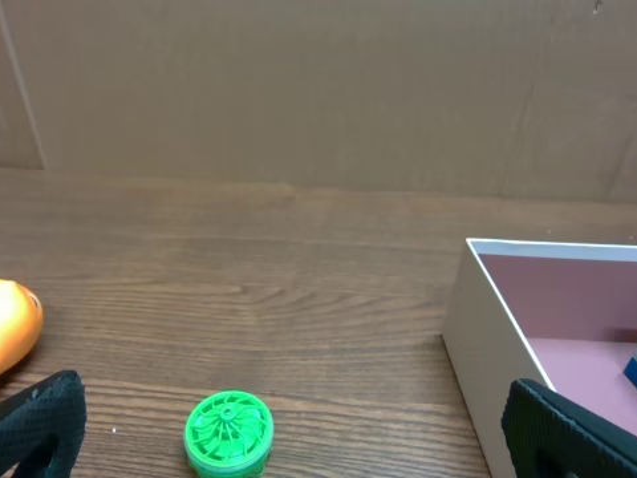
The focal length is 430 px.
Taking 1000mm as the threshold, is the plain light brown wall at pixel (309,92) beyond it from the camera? No.
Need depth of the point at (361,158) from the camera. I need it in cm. Approx. 58.9cm.
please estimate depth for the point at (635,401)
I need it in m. Approx. 0.309m.
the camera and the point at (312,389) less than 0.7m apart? Yes.
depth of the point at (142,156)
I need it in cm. Approx. 59.6cm.
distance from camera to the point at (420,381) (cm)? Approx. 31.4cm.
